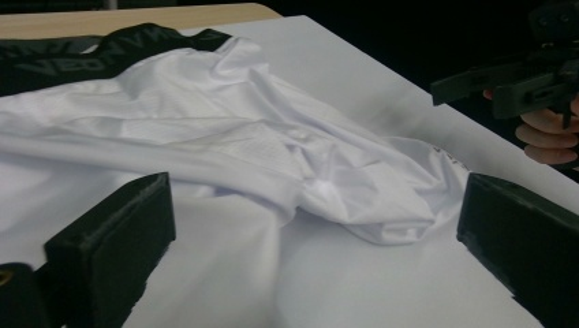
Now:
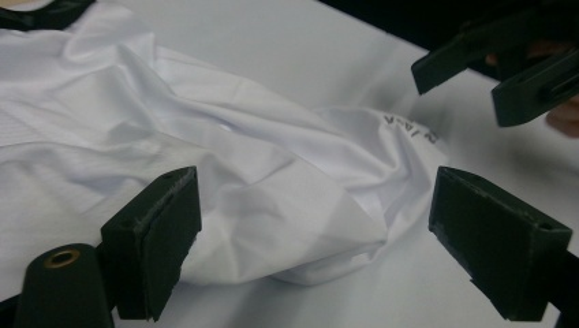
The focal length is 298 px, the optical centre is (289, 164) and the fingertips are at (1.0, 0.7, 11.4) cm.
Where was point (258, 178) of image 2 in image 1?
[360, 165]
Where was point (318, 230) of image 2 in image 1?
[397, 203]
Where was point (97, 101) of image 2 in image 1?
[241, 103]
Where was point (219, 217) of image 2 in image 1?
[332, 185]
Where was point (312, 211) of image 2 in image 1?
[393, 191]
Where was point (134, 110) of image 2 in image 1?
[270, 112]
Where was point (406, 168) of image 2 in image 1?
[446, 184]
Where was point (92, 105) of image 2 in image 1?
[238, 105]
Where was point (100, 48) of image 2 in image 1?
[237, 68]
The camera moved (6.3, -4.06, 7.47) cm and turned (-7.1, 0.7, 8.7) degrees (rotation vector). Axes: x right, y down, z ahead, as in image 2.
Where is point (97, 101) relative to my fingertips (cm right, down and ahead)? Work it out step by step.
In image 1: (241, 103)
Lens distortion: small
Without the rotation = (241, 103) rotated by (7.1, -0.7, -8.7) degrees = (224, 72)
Shift in x = 224 − 97 = 127 px
Pixels from centre = 224 − 289 = -65 px
Depth = (focal length × move right − pixels from centre × move ahead) / shift = (298 × 6.3 − (-65) × 7.47) / 127 = (1877.4 − (-485.55)) / 127 = 2362.95 / 127 = 18.6 cm
Right of the camera ≈ -12.1 cm
Down from the camera ≈ -4.0 cm
From the fingertips = (right, down, depth) − fingertips = (-12.1, -4.0, 18.6) − (1.0, 0.7, 11.4) = (-13.1, -4.7, 7.2) cm
If I closed now, would that point be between the fingertips? no
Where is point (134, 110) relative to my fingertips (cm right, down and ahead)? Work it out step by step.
In image 1: (270, 112)
Lens distortion: small
Without the rotation = (270, 112) rotated by (7.1, -0.7, -8.7) degrees = (255, 77)
Shift in x = 255 − 134 = 121 px
Pixels from centre = 255 − 289 = -34 px
Depth = (focal length × move right − pixels from centre × move ahead) / shift = (298 × 6.3 − (-34) × 7.47) / 121 = (1877.4 − (-253.98)) / 121 = 2131.38 / 121 = 17.6 cm
Right of the camera = (x − centre x) × depth / focal length = (134 − 289) × 17.6 / 298 = -9.2 cm
Down from the camera = (y − centre y) × depth / focal length = (110 − 164) × 17.6 / 298 = -3.2 cm
From the fingertips = (right, down, depth) − fingertips = (-9.2, -3.2, 17.6) − (1.0, 0.7, 11.4) = (-10.2, -3.9, 6.2) cm
If I closed now, would that point be between the fingertips? no
